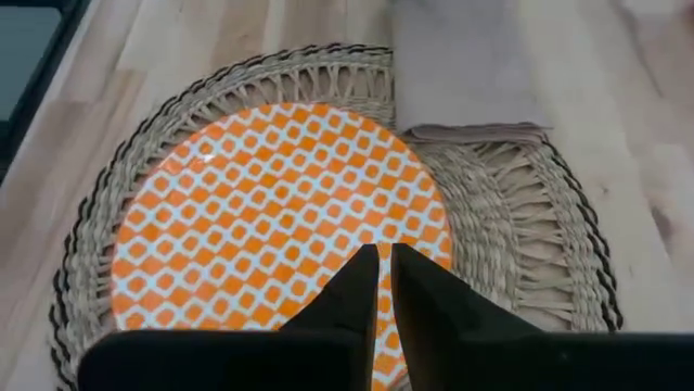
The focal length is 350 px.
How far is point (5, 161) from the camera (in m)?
0.28
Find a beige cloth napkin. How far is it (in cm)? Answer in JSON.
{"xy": [463, 79], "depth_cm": 31.4}
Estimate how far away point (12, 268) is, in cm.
24.0
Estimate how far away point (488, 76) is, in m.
0.32
